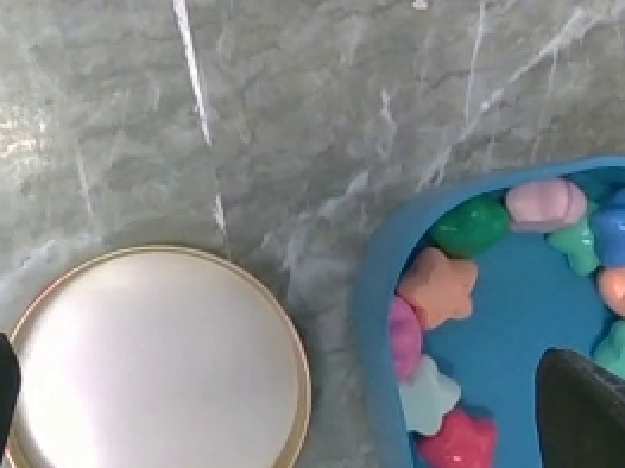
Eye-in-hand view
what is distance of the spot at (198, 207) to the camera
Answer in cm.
Approximately 26.5 centimeters.
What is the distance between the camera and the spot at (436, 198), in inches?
I'd say 9.6 inches.
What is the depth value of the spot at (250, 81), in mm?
Roughly 266 millimeters from the viewpoint.
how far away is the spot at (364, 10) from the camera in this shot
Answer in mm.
Maybe 271 millimeters.
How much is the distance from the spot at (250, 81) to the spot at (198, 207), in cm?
Around 3.9 centimeters.
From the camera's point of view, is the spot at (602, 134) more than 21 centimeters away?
yes
